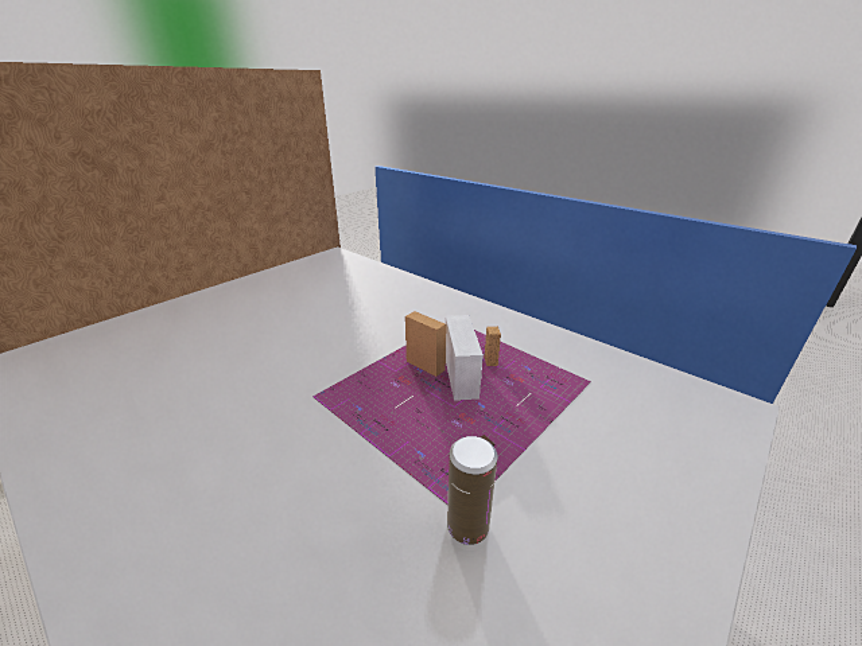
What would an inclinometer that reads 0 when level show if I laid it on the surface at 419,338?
90°
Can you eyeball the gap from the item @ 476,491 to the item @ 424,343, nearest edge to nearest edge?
28.4 cm
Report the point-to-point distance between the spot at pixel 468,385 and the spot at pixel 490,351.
11.3 cm
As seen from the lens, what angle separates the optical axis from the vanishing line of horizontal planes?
30°
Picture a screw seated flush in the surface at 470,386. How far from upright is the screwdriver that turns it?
90°
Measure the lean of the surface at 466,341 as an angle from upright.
90°
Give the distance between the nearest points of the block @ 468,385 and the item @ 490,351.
3.3 cm
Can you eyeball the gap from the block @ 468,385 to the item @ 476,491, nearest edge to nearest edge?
21.5 cm
